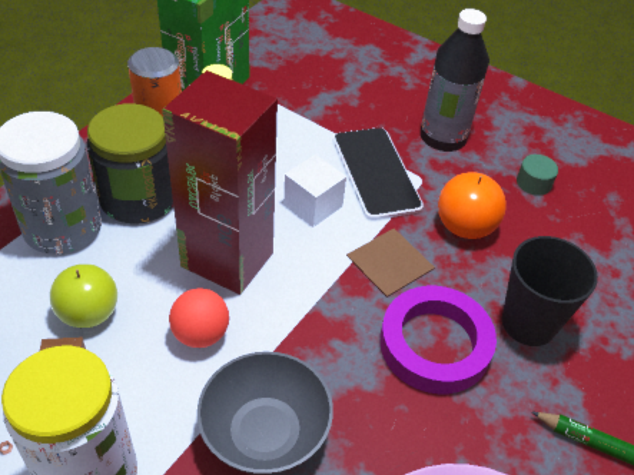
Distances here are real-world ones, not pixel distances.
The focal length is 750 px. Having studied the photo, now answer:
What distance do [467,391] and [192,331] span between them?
269mm

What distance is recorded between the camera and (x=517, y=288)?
0.71 metres

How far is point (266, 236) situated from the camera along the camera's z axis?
781mm

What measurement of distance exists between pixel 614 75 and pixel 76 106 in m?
1.69

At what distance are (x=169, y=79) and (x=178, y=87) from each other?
0.073 feet

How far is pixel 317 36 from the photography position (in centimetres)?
110.1

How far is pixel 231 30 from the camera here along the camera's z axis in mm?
928

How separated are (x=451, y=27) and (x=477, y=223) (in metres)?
1.90

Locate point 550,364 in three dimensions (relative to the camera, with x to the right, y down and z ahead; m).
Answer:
(0.237, 0.129, 0.748)

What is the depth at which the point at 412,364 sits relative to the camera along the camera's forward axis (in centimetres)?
71.0

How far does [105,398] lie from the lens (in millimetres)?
533

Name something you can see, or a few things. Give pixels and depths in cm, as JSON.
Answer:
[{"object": "block", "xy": [314, 191], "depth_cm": 82.0}, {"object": "ball", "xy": [199, 318], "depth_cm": 69.8}, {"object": "phone", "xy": [377, 173], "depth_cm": 90.4}, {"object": "cup", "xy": [551, 278], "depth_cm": 76.6}]

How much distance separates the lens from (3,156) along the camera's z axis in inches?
27.86

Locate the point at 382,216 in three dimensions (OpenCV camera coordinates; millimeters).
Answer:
(76, -24, 862)

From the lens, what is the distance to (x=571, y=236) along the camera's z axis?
867mm
